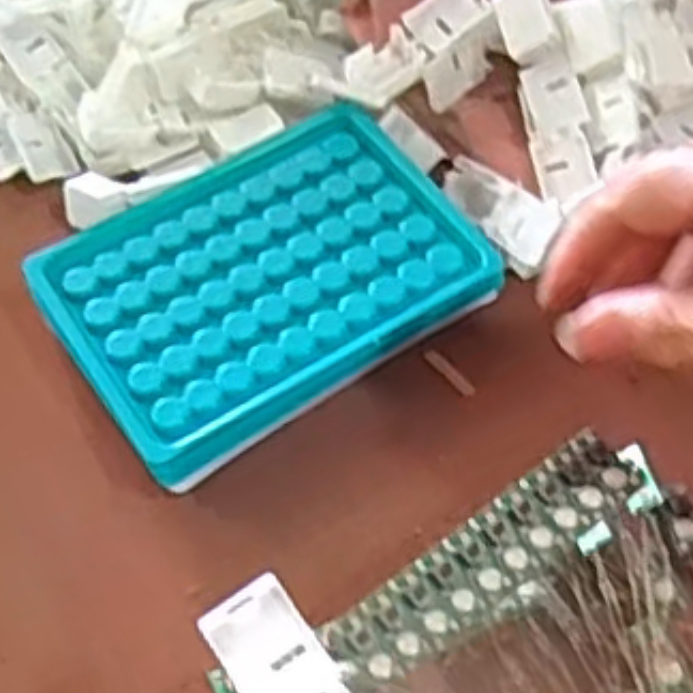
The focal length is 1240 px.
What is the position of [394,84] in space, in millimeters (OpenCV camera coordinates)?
(17, -93, 444)

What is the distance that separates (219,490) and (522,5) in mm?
203

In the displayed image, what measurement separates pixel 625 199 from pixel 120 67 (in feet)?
0.73

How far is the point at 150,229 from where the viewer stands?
0.42 meters

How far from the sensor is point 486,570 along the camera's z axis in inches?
12.80

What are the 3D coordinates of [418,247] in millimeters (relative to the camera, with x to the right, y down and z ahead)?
(24, -33, 412)

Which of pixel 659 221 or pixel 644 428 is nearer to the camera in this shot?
pixel 659 221

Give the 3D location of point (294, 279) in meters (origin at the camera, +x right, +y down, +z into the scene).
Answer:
(-0.017, -0.022, 0.407)

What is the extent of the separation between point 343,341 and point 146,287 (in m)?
0.07

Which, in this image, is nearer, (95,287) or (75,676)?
(75,676)

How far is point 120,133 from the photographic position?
45.1 cm

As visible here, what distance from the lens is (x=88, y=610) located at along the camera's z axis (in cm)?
36.9

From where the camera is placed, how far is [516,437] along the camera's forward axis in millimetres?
392

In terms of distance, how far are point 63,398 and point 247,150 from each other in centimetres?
10.9

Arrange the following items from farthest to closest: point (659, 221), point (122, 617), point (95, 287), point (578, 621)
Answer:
point (95, 287)
point (122, 617)
point (578, 621)
point (659, 221)

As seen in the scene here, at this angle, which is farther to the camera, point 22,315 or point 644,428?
point 22,315

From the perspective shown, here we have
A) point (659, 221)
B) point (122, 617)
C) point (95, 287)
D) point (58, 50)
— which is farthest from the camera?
point (58, 50)

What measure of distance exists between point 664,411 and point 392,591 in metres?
0.12

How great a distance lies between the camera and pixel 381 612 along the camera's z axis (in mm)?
314

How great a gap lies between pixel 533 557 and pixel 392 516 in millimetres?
64

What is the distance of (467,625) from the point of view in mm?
318

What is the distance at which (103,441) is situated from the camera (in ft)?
1.31

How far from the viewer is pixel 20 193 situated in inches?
18.34
